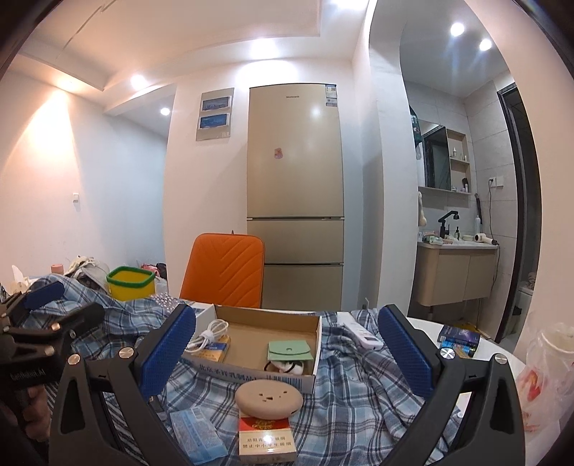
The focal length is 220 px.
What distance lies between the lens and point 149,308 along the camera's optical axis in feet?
1.414

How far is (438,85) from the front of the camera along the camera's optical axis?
1325 millimetres

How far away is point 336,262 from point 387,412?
0.985 meters

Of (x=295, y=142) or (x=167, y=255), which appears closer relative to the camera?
(x=295, y=142)

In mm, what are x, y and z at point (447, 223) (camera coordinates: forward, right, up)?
(1496, 1354, 152)

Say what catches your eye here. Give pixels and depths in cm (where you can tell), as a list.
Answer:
- round beige puck [268, 394]: 21.7 cm
- plastic bag [549, 376]
- crumpled blue plaid shirt [359, 387]: 24.8 cm
- white remote [360, 331]: 38.6 cm
- red cigarette box [267, 435]
- open cardboard box [312, 358]

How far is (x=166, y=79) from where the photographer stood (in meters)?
1.594

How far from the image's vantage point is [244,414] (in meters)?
0.191

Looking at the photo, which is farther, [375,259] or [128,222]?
[128,222]

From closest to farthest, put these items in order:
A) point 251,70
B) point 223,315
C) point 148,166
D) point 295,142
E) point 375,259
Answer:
point 223,315 → point 295,142 → point 375,259 → point 251,70 → point 148,166

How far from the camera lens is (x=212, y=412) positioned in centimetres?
20.8

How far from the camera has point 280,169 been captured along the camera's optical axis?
1.122m

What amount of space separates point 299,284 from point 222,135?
1341mm

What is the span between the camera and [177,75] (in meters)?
1.565

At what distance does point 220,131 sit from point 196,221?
30.92 inches

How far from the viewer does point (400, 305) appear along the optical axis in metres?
1.226

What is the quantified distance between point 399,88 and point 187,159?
1.747 meters

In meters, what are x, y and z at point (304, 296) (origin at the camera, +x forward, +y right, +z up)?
(1.188, 0.094, -0.300)
